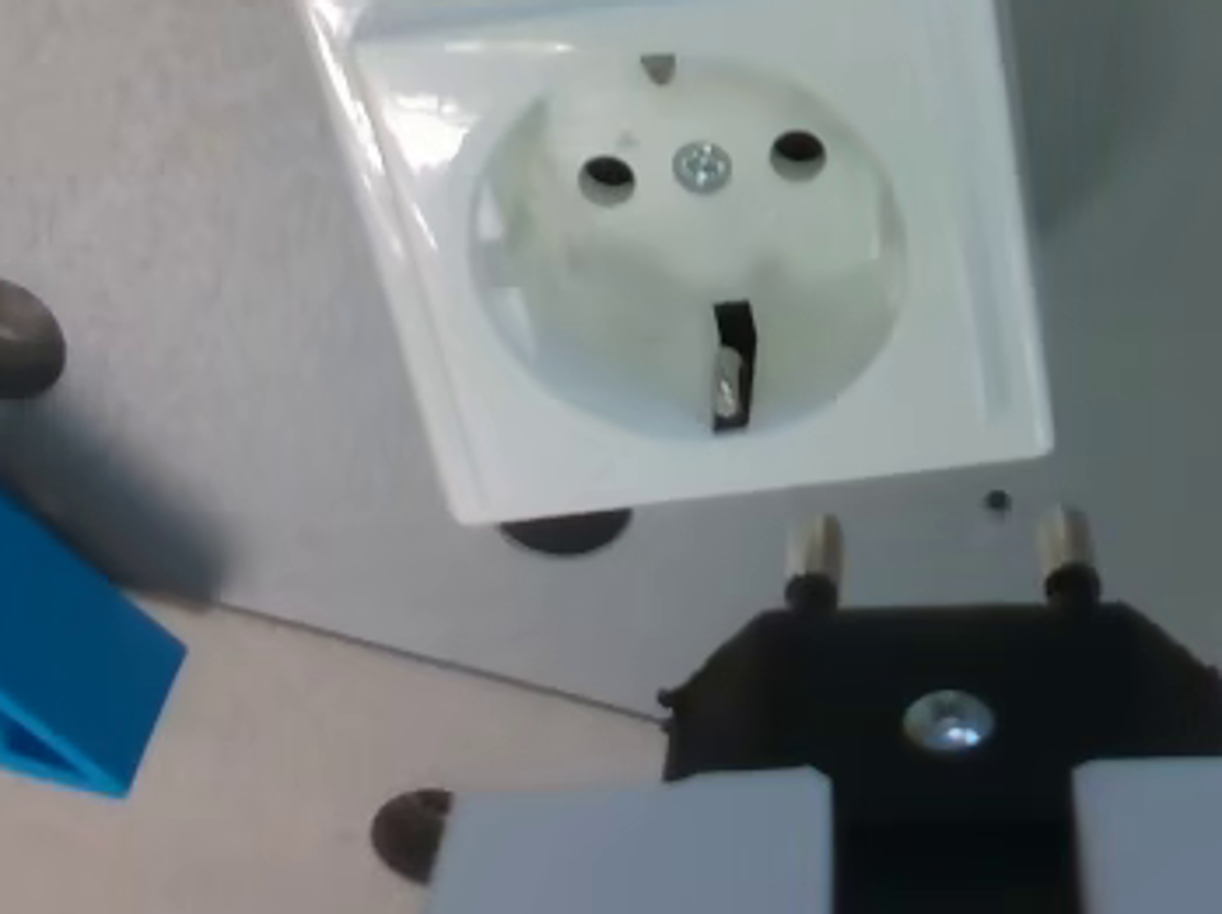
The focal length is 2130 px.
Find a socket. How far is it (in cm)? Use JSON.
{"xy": [656, 22], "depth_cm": 18.3}
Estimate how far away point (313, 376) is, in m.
0.26
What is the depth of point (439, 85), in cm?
18.6
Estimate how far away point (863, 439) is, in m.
0.20
